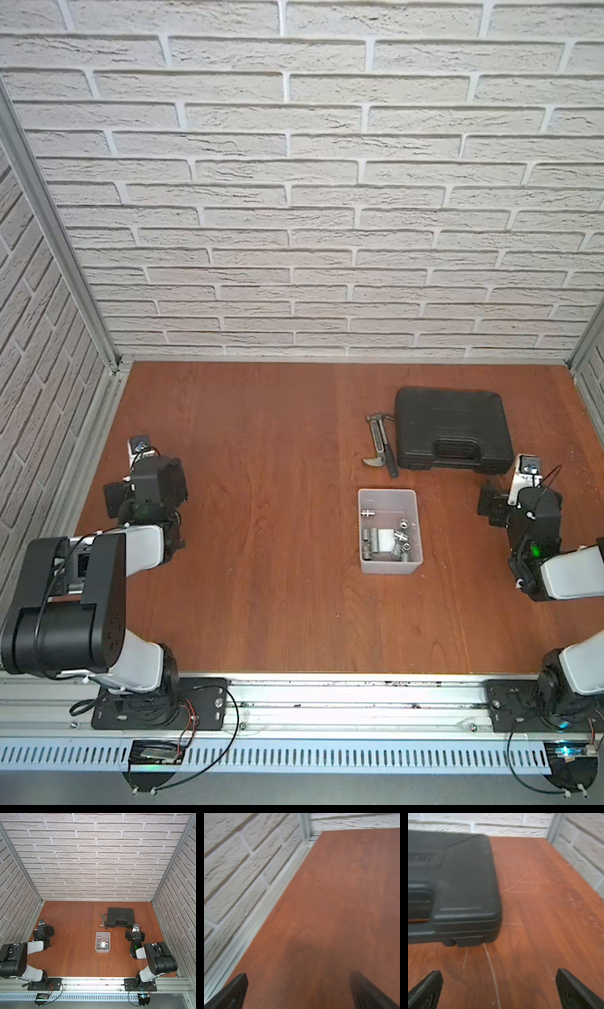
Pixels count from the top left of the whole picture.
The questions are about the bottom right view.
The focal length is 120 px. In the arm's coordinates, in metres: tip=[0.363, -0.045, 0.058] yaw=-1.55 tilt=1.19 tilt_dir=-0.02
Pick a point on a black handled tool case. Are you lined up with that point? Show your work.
Black handled tool case: pixel (408, 886)
Spot straight below the gripper: (495, 990)
Error right in the picture: about -0.102 m
Error up in the picture: about 0.078 m
Picture right, in the arm's axes = (cos(yaw), sin(yaw)) = (cos(-1.55), sin(-1.55)) = (0.021, -1.000)
Picture up, in the arm's axes = (-sin(yaw), cos(yaw)) = (1.000, 0.021)
Move = error right * picture right + error up * picture up = -0.102 * (0.021, -1.000) + 0.078 * (1.000, 0.021) = (0.076, 0.104) m
New position = tip + move = (0.363, -0.045) + (0.076, 0.104) = (0.439, 0.059) m
Length of the move = sqrt(0.076^2 + 0.104^2) = 0.129 m
Lined up (within 0.02 m)? 0.129 >= 0.02, so no
